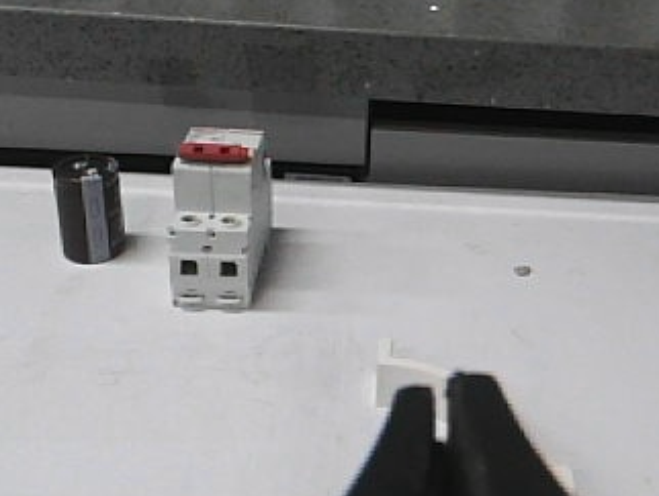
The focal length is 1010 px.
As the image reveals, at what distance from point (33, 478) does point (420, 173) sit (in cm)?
28.6

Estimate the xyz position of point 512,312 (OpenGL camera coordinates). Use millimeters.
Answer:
(86, -31, -471)

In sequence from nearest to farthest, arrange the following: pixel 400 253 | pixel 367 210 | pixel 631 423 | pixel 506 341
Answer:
pixel 631 423, pixel 506 341, pixel 400 253, pixel 367 210

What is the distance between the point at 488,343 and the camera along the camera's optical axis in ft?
1.478

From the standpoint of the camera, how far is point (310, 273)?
19.70 inches

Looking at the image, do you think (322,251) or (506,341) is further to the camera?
(322,251)

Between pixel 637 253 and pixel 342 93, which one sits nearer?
pixel 637 253

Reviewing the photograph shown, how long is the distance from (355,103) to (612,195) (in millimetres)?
161

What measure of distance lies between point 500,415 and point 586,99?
475 mm

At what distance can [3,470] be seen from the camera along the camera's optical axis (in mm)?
384

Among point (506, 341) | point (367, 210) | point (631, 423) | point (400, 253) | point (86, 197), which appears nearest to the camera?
point (631, 423)

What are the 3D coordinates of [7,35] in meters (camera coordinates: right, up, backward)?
(-0.173, 0.115, -0.563)

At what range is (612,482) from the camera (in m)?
0.374

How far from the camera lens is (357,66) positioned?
1.807ft

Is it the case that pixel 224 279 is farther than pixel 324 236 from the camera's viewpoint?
No

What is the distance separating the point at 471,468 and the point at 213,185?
0.371 m

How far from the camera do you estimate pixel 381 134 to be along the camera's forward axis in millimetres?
572

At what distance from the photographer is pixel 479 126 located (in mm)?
574

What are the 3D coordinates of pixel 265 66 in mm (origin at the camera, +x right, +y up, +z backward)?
(-35, 100, -556)

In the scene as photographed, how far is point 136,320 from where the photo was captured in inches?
18.31

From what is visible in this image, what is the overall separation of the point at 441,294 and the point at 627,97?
0.542ft

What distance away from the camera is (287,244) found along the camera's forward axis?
1.718 ft

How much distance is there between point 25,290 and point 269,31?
0.182 meters
